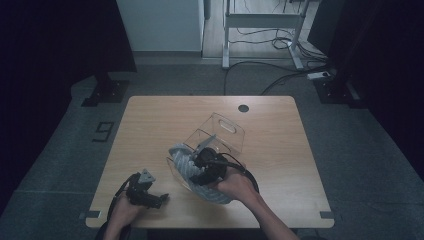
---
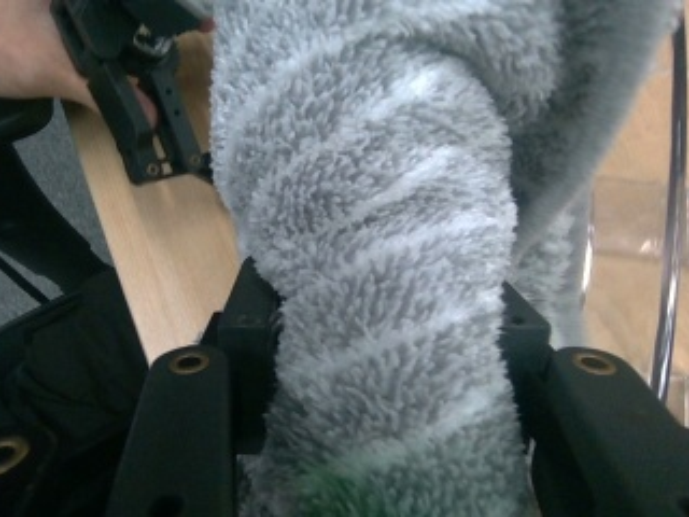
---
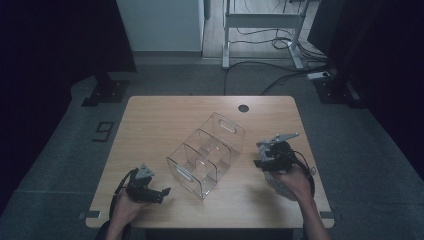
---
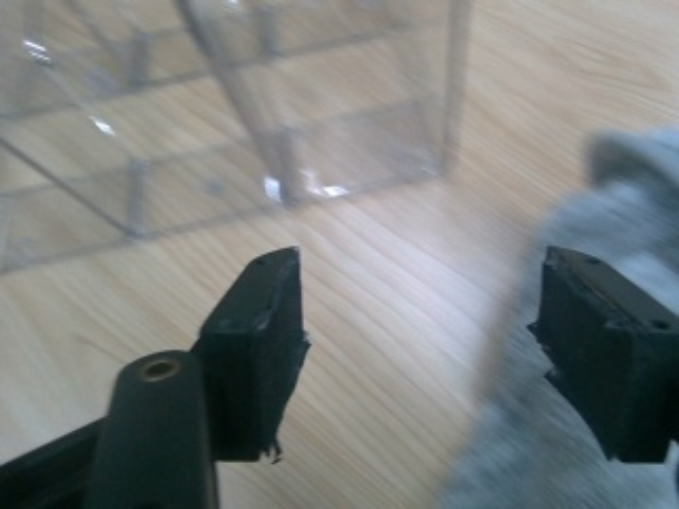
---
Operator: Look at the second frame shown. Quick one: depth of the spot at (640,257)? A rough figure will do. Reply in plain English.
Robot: Its depth is about 0.24m.
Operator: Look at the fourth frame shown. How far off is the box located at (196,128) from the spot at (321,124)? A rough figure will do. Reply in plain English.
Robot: Roughly 0.07m.
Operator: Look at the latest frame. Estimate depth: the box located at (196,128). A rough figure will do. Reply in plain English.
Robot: The depth is 0.26m.
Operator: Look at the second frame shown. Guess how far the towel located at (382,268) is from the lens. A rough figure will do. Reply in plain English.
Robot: Somewhere near 0.07m.
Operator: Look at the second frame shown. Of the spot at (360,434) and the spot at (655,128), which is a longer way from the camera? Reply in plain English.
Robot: I think the spot at (655,128).
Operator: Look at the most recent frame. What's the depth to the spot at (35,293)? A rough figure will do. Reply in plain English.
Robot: Its depth is about 0.24m.
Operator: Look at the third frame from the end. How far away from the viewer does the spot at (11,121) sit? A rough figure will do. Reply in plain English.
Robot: Roughly 0.25m.
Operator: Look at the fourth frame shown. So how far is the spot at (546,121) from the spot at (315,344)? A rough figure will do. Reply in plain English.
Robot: Looks like 0.16m.
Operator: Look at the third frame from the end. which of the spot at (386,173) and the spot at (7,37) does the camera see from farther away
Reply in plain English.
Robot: The more distant is the spot at (7,37).
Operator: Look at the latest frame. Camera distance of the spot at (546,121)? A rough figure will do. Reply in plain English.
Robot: Depth: 0.23m.
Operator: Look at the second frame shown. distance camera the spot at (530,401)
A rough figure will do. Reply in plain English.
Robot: It's 0.07m away.
